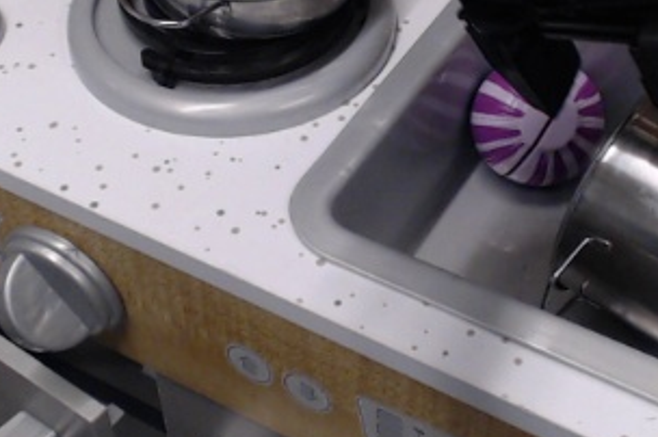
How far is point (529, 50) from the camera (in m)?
0.470
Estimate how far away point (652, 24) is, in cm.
41.9
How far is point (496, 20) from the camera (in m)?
0.459
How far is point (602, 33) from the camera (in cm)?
43.9
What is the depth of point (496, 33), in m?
0.457
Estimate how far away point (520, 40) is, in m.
0.465
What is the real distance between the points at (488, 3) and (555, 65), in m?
0.042
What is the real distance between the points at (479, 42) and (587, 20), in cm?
4.2
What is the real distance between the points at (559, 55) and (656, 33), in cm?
7.2
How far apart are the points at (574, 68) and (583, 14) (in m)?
0.054
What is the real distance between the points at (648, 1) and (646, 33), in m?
0.015
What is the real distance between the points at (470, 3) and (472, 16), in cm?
0.8
